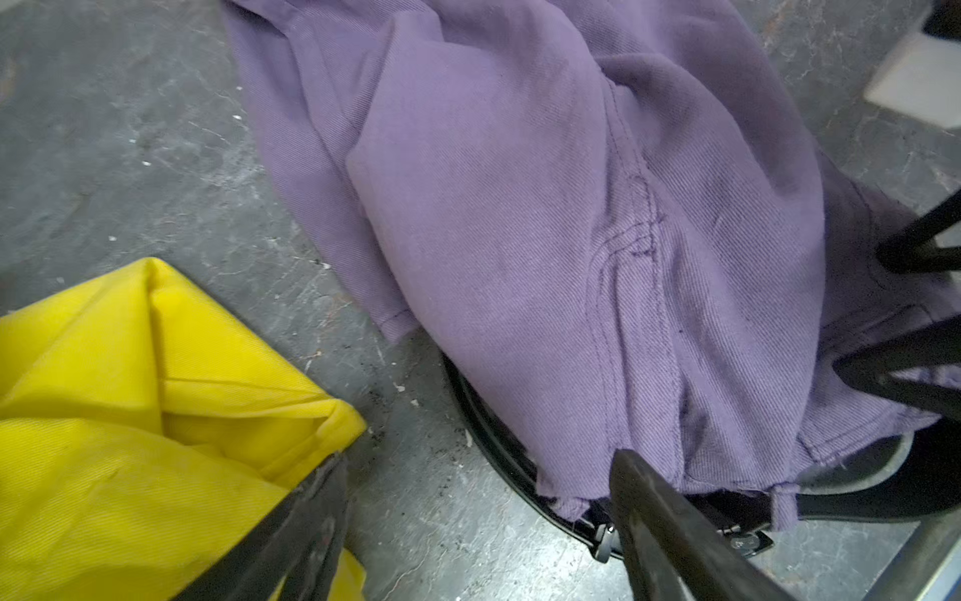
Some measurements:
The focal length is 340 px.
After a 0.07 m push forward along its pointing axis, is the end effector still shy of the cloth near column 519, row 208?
yes
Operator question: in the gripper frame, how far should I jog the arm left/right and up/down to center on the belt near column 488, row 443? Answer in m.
right 0.005 m, then down 0.069 m
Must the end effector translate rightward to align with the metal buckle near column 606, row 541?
yes
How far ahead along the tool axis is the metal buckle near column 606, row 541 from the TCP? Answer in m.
around 0.032 m
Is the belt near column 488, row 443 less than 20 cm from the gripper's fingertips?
yes
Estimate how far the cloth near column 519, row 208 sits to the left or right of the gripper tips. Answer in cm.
right 1.9 cm
